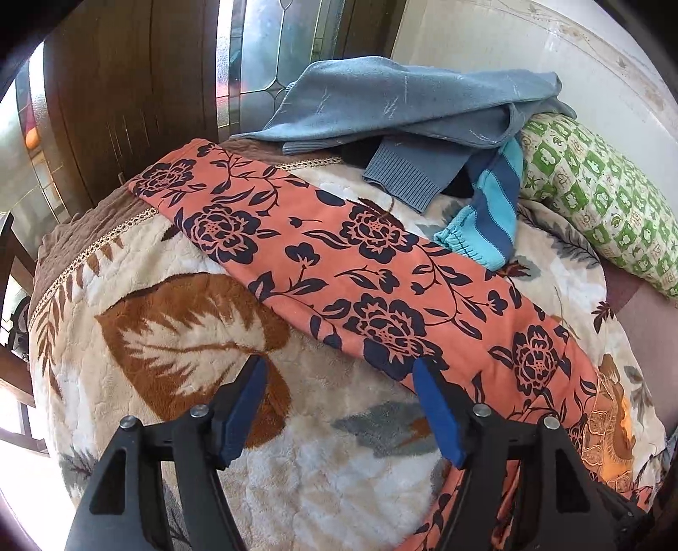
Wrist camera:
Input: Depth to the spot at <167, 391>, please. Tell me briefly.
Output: Somewhere near 12.7cm.
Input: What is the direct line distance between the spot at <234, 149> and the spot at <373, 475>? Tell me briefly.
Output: Best guess: 36.9cm.
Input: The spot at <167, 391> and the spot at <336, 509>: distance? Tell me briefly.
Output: Approximately 12.3cm.
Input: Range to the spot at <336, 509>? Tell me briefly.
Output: Depth: 10.9cm.
